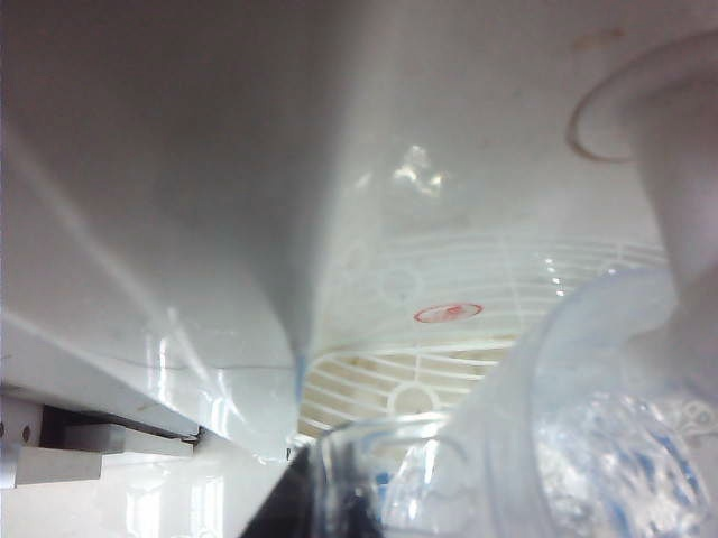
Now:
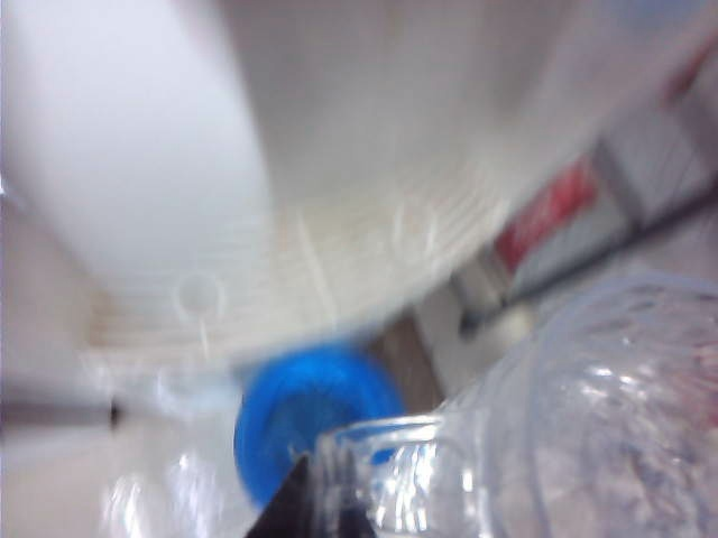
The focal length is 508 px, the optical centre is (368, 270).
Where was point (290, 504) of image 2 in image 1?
on the gripper
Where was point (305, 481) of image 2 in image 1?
on the gripper
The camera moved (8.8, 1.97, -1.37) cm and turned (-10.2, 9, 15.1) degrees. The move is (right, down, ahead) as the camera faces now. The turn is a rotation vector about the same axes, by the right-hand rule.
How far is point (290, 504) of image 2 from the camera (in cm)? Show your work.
In image 1: it moves with the camera, so can't triangulate
Depth by eye ≈ 8.1 cm
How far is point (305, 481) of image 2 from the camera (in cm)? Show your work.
In image 1: it moves with the camera, so can't triangulate
Depth by eye ≈ 8.8 cm
